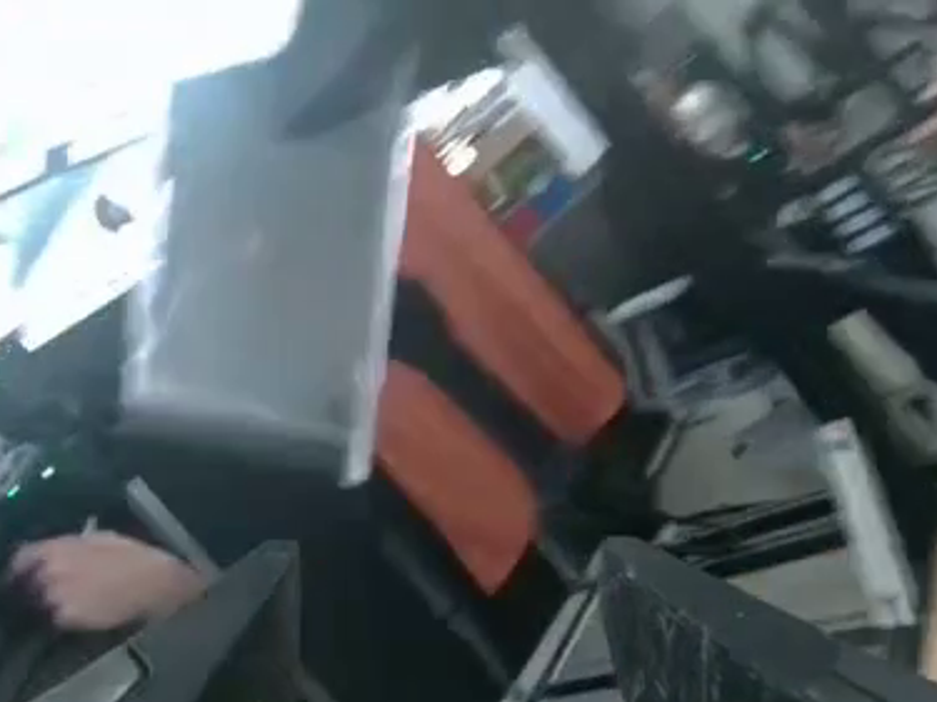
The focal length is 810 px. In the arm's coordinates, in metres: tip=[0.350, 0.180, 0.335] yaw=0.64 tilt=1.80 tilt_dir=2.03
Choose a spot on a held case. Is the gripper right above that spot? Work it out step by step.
Held case: pixel (268, 298)
Spot straight below the gripper: below the picture
Error right in the picture ≈ 0.002 m
Error up in the picture ≈ 0.162 m
Picture right, in the arm's axes = (cos(yaw), sin(yaw)) = (cos(0.64), sin(0.64)) = (0.802, 0.597)
Picture up, in the arm's axes = (-sin(yaw), cos(yaw)) = (-0.597, 0.802)
Move = error right * picture right + error up * picture up = 0.002 * (0.802, 0.597) + 0.162 * (-0.597, 0.802) = (-0.095, 0.131) m
Target = tip + move = (0.350, 0.180) + (-0.095, 0.131) = (0.255, 0.311) m
Length of the move = sqrt((-0.095)^2 + 0.131^2) = 0.162 m
Lined up (within 0.02 m)? 0.162 >= 0.02, so no
